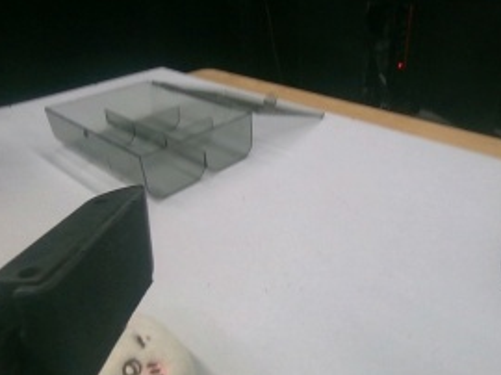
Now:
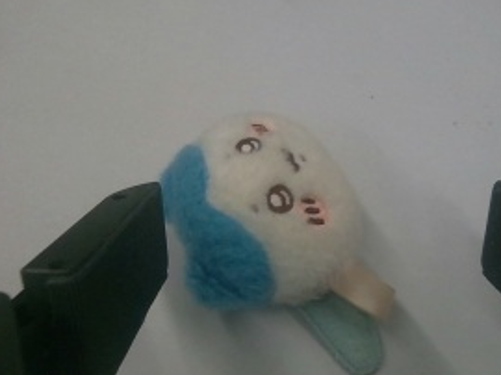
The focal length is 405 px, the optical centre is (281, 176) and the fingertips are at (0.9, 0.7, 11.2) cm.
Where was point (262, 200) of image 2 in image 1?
[119, 372]
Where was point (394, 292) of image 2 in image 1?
out of view
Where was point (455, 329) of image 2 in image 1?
out of view
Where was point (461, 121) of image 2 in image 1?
[269, 287]
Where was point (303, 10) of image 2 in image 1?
[158, 230]
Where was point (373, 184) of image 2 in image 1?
[210, 345]
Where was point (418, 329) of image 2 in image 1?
out of view
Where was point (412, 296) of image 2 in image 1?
out of view
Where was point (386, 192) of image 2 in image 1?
[220, 348]
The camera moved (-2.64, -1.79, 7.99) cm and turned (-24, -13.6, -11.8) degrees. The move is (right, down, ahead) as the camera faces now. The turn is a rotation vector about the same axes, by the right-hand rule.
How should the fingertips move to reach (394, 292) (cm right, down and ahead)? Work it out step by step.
Same point in image 1: out of view, so can't triangulate
Depth ≈ 11.8 cm
Right of the camera = (x - centre x) × depth / focal length = (394 - 281) × 11.8 / 405 = 3.3 cm
Down from the camera = (y - centre y) × depth / focal length = (292 - 176) × 11.8 / 405 = 3.4 cm
Offset = (right, down, depth) - fingertips = (3.3, 3.4, 11.8) - (0.9, 0.7, 11.2) = (2.4, 2.7, 0.6) cm
If I closed now, would that point be between the fingertips? no
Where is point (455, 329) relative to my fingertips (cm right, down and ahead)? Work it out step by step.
Same point in image 1: out of view, so can't triangulate
Depth ≈ 11.9 cm
Right of the camera = (x - centre x) × depth / focal length = (455 - 281) × 11.9 / 405 = 5.1 cm
Down from the camera = (y - centre y) × depth / focal length = (329 - 176) × 11.9 / 405 = 4.5 cm
Offset = (right, down, depth) - fingertips = (5.1, 4.5, 11.9) - (0.9, 0.7, 11.2) = (4.2, 3.8, 0.7) cm
If I closed now, would that point be between the fingertips? no
